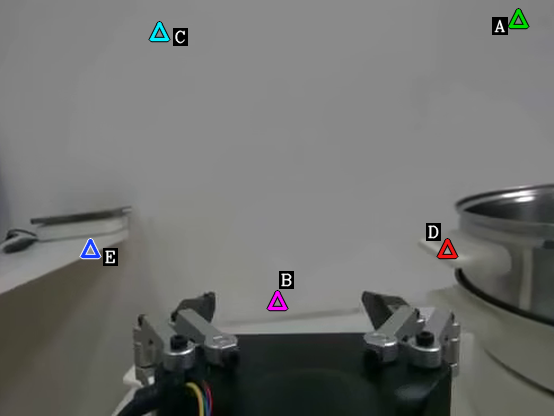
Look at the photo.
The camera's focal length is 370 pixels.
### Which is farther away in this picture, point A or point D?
Point A

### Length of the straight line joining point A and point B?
About 0.634 m

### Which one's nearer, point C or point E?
Point E

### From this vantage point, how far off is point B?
About 0.696 m

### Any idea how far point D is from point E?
About 0.475 m

